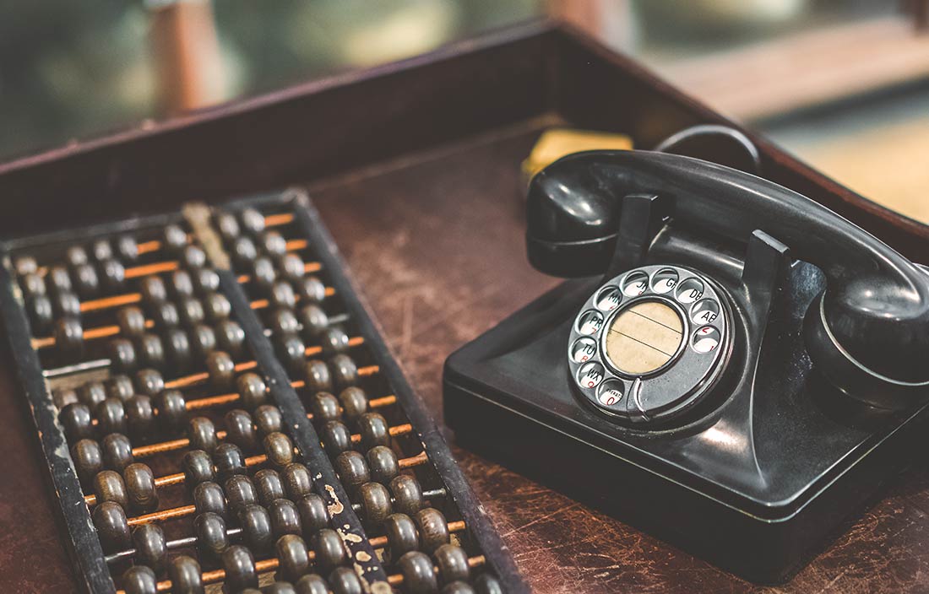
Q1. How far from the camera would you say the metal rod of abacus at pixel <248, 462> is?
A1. Somewhere near 0.975 metres.

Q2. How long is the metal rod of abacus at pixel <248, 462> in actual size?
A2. 0.168 metres, roughly.

